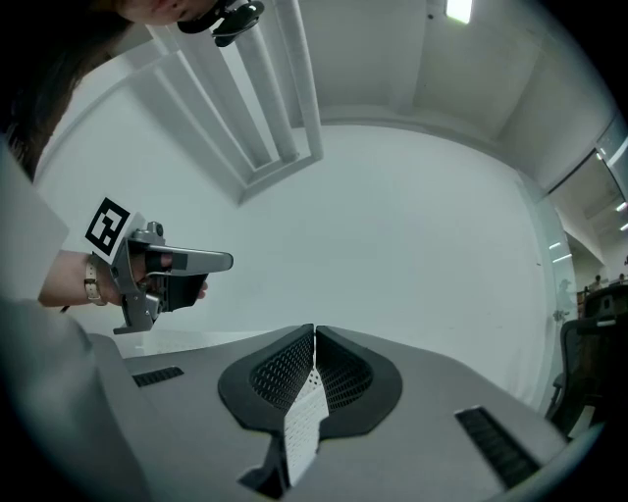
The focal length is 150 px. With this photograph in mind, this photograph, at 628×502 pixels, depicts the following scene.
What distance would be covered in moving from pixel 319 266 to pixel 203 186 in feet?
2.457

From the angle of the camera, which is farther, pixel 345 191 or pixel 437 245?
pixel 345 191

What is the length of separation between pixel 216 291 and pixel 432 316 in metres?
1.133

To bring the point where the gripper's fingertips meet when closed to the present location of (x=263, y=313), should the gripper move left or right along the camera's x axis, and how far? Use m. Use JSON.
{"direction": "left", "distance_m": 0.251}

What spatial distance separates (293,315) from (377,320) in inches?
14.78

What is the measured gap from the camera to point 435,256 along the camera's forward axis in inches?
24.67

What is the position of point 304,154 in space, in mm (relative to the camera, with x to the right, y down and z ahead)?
(-84, -730, 1000)

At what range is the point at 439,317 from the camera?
0.536 meters

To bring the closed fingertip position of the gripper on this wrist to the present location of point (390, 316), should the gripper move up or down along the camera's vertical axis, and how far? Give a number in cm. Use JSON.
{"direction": "down", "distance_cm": 23.3}

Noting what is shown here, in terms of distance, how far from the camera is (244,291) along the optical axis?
72.8cm

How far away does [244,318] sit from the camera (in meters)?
0.680

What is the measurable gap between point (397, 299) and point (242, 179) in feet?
3.939

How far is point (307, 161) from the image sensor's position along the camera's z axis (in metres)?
0.967

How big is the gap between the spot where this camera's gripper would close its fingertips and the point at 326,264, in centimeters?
60.4

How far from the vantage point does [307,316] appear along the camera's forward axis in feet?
2.103

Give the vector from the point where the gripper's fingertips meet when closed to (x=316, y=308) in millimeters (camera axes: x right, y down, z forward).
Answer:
(10, 206, 540)

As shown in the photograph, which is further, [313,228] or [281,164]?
[281,164]

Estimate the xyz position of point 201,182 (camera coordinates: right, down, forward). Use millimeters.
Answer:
(-602, -362, 629)

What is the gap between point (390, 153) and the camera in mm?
887

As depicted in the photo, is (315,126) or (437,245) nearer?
(437,245)

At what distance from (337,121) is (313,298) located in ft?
6.052

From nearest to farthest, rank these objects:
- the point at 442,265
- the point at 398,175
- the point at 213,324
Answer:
the point at 442,265 → the point at 213,324 → the point at 398,175

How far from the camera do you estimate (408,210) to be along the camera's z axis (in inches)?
28.58

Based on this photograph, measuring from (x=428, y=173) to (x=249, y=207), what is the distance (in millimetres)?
1221

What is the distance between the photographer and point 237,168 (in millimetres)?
871

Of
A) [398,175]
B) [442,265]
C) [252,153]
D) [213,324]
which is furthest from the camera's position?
[252,153]

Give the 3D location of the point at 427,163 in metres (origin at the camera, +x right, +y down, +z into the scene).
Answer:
(0.793, -0.627, 0.817)
